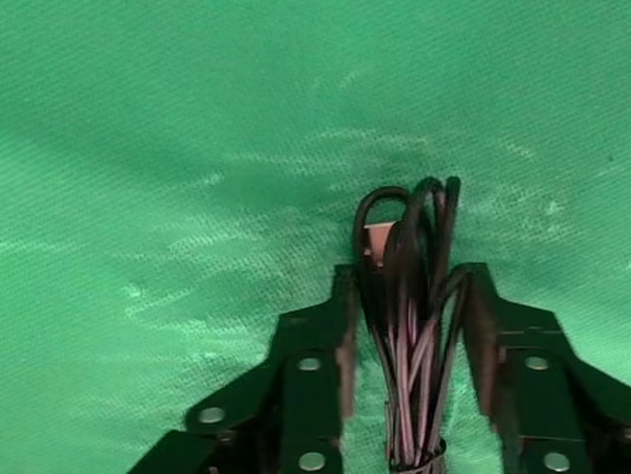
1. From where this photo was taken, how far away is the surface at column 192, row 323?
16.9 cm
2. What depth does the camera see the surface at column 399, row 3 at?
14.6 cm
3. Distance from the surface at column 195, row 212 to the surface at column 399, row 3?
7.1 cm
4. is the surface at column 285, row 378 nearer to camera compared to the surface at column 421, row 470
yes
